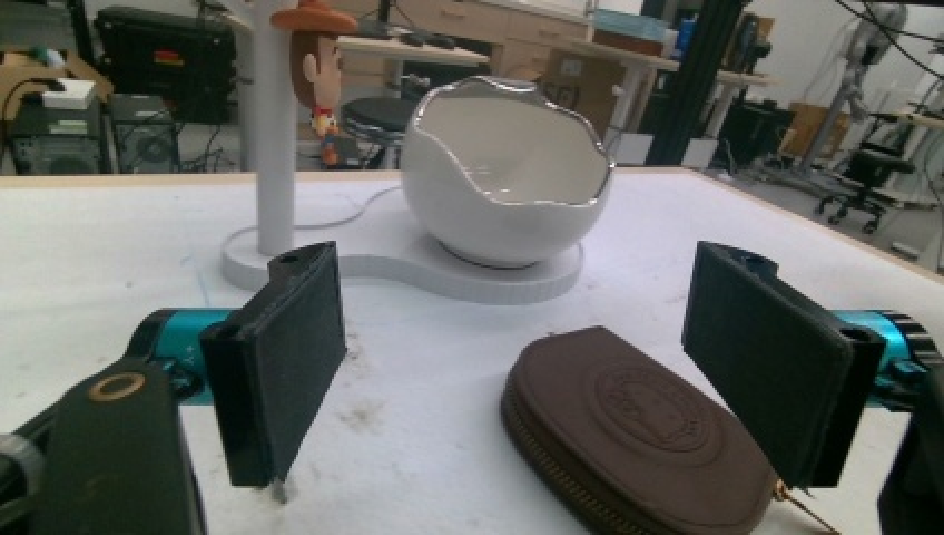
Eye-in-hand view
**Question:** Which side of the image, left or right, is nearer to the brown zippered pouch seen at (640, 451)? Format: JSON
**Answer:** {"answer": "right"}

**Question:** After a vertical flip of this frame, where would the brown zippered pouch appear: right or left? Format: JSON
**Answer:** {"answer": "right"}

